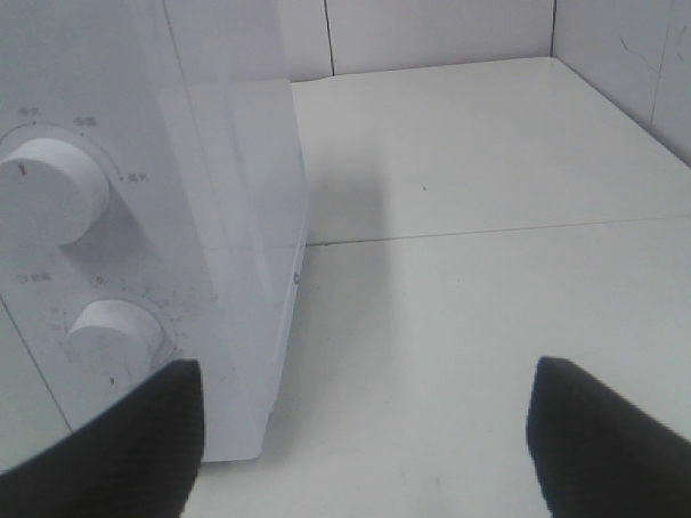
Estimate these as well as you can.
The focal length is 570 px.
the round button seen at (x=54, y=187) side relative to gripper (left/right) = left
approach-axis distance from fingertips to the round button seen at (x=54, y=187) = 9.7 centimetres
